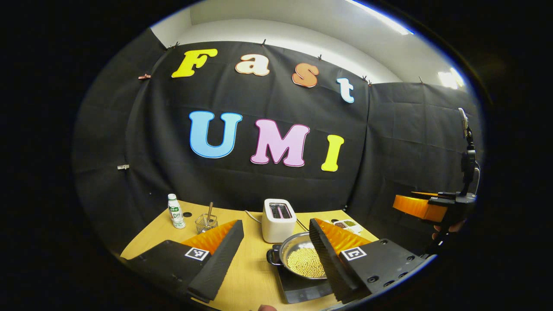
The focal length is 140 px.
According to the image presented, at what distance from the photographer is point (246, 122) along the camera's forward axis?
82.8 centimetres

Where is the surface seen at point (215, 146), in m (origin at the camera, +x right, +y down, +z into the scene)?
(-0.372, -0.090, 0.801)

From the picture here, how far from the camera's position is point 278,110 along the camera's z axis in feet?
2.825

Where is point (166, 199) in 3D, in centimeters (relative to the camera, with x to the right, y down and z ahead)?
(-78.3, 33.1, 73.0)

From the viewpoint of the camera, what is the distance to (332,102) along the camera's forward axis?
93.3 centimetres

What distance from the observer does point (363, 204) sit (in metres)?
0.973

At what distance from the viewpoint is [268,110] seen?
848 mm

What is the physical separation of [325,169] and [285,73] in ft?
2.835

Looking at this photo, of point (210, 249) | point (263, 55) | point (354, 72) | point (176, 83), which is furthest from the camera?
point (354, 72)

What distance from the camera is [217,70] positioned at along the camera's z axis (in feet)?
2.364

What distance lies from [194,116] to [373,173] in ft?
4.684

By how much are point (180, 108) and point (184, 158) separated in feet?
1.271

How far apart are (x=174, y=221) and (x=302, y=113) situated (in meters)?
1.047

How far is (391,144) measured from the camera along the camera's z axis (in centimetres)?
81.8

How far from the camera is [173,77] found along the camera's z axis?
25.14 inches

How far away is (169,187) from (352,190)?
1.468m

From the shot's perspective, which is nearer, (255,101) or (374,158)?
(255,101)

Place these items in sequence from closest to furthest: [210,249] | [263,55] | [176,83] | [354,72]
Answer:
[210,249], [176,83], [263,55], [354,72]

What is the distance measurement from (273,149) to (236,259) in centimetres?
72.9

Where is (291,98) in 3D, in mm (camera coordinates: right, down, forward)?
(109, -474, 867)

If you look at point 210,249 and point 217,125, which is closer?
point 210,249

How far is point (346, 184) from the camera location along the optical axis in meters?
1.043

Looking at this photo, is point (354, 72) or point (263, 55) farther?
point (354, 72)
